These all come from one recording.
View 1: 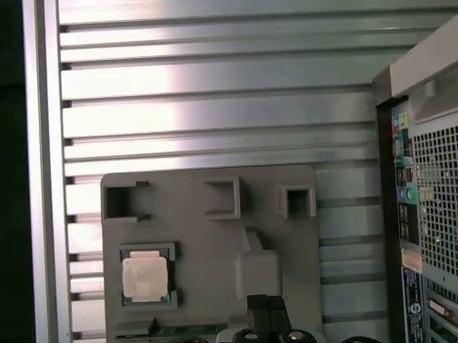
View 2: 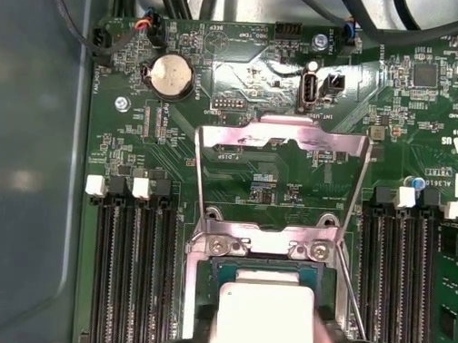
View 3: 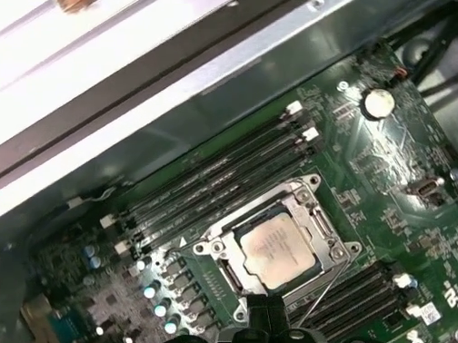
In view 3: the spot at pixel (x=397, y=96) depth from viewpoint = 25 centimeters
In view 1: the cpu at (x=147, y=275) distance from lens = 35 centimeters
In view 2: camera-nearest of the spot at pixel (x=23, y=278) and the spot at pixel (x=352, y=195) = The spot at pixel (x=23, y=278)
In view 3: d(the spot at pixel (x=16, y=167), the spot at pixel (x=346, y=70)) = 21 centimeters
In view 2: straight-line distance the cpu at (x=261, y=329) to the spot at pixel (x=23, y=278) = 10 centimeters
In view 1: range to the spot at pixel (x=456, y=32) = 22 centimeters
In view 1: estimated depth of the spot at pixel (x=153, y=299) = 35 centimeters
